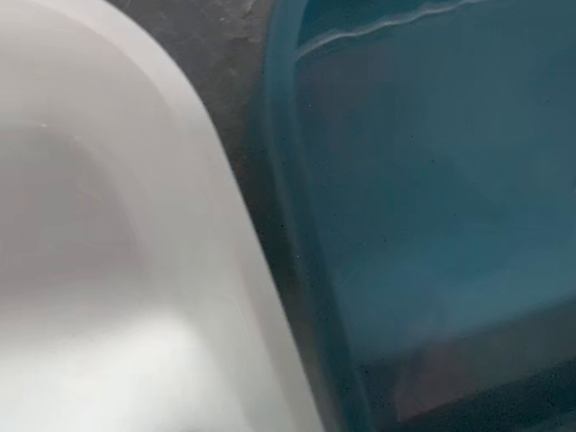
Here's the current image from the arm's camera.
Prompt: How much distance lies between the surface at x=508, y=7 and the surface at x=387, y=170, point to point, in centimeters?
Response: 7.2 cm

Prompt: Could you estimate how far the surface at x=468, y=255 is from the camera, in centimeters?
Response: 19.4 cm

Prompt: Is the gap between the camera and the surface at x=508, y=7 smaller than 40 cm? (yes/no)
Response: yes

